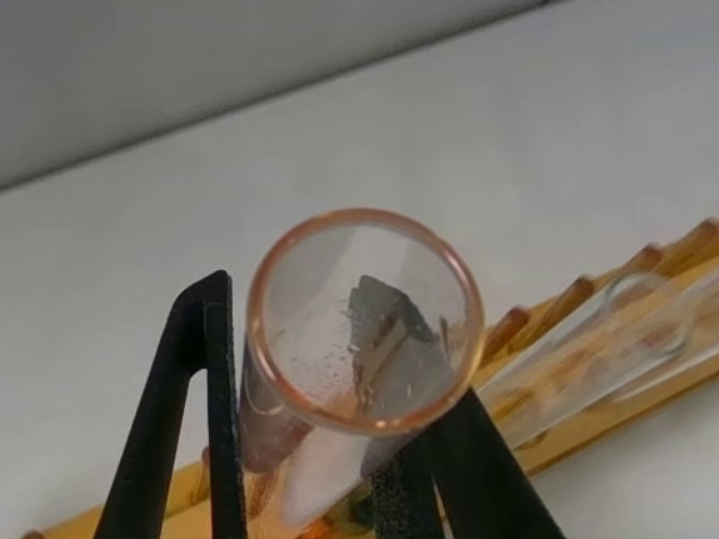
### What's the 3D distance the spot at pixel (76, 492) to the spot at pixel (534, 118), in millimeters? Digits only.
289

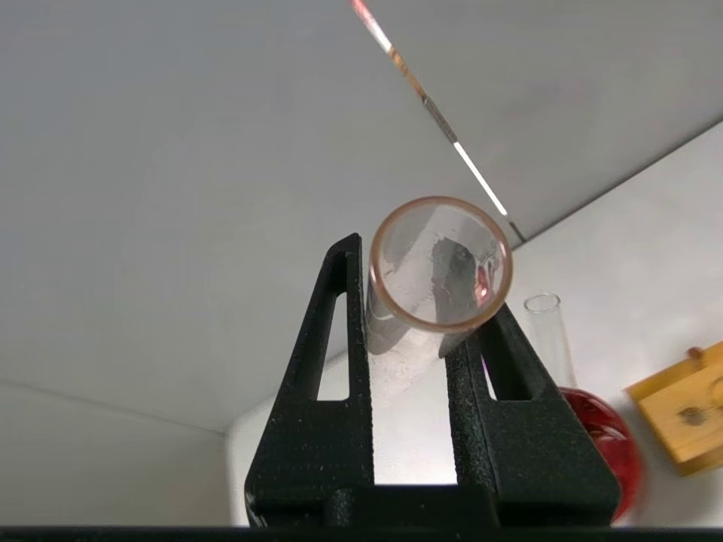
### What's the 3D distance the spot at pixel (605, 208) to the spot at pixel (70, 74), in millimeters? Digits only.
401

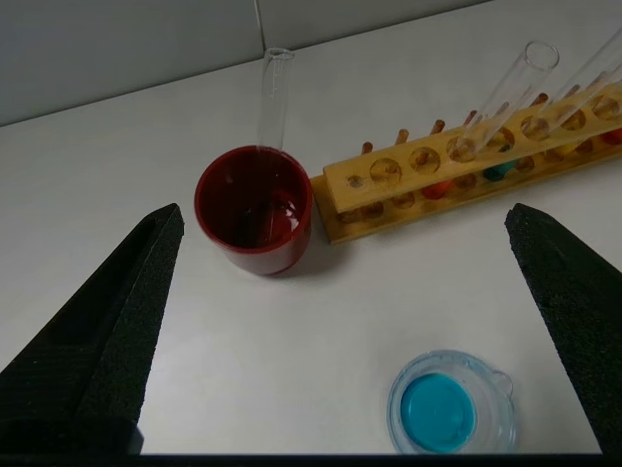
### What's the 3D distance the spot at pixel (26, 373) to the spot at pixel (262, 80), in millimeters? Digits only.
399

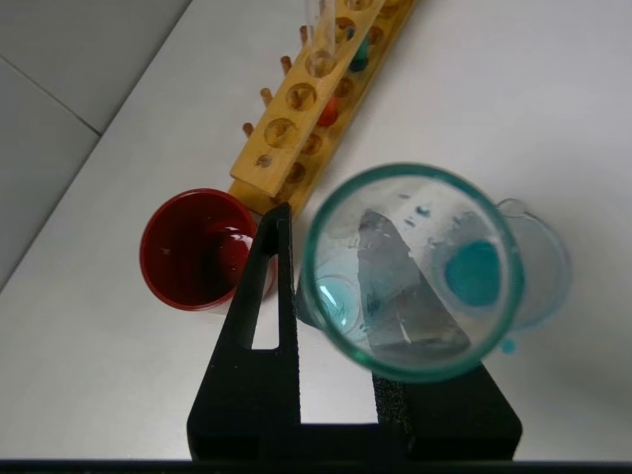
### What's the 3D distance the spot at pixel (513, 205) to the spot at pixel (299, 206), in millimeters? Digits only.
171

